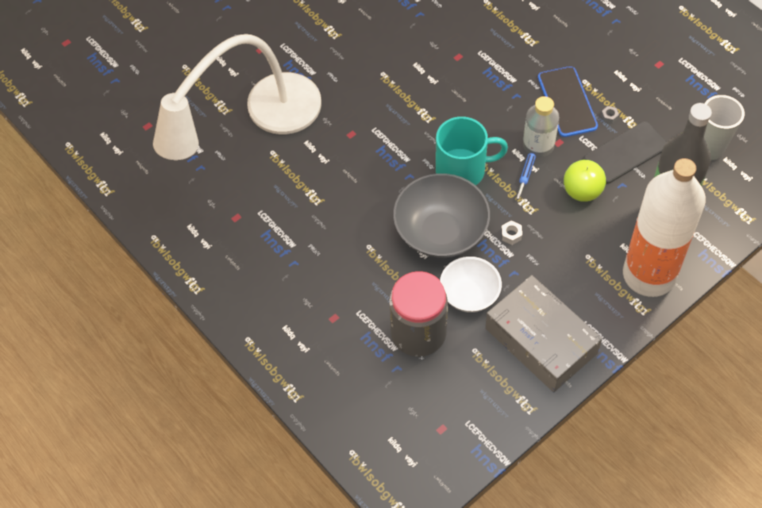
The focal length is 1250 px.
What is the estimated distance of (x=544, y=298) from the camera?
197.6 cm

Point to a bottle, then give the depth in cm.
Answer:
(663, 230), 186.2 cm

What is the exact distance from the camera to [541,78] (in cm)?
225.5

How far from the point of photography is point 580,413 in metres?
2.741

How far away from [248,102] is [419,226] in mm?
396

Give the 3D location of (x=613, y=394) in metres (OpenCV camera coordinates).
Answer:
(0.515, 0.311, 2.762)

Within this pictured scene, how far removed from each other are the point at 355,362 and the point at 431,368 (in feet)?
0.399

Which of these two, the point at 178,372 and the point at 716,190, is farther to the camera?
the point at 178,372

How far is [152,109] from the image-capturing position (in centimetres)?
225.0

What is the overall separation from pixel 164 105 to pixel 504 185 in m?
0.604

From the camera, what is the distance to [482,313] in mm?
2028

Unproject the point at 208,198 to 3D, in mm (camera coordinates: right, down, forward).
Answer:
(-297, -95, 2152)

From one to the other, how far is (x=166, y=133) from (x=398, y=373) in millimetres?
521

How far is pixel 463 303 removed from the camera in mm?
2034

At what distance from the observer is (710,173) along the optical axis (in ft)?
7.066

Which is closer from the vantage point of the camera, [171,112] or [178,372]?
[171,112]

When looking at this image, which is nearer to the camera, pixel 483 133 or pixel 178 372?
pixel 483 133

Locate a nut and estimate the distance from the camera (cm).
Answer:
[511,227], 209.8 cm

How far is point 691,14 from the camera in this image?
2331 mm
